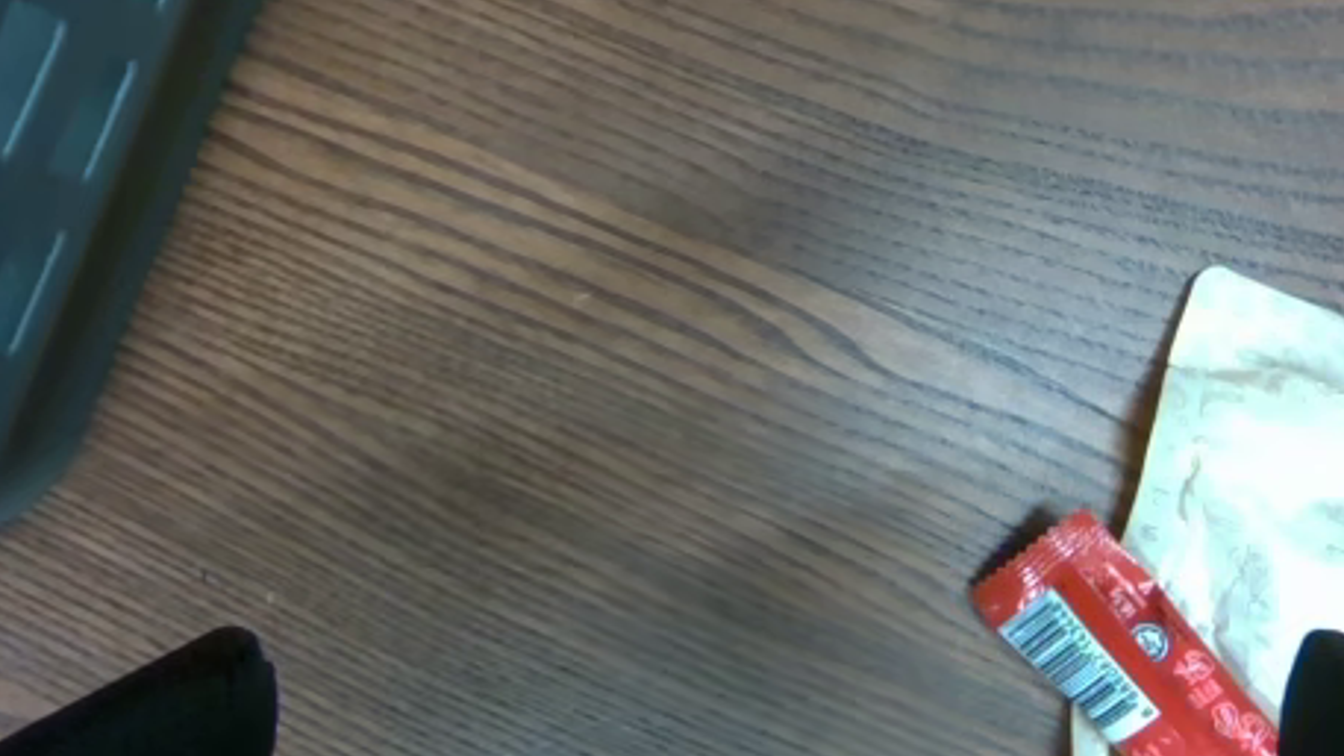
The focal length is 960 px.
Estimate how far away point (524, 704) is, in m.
0.221
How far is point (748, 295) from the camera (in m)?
0.224
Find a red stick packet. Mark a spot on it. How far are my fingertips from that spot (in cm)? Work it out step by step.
Where the fingertips would meet: at (756, 685), depth ~ 9.5 cm
Red stick packet: at (1071, 604), depth ~ 20.6 cm
Forward = object depth - fingertip depth = 20.6 - 9.5 = 11.1 cm
Right of the fingertips ~ 6.7 cm
Down from the fingertips ~ 2.2 cm
Distance = sqrt(forward**2 + right**2 + down**2) = sqrt(11.1**2 + 6.7**2 + 2.2**2) = 13.2 cm
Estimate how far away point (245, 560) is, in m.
0.224
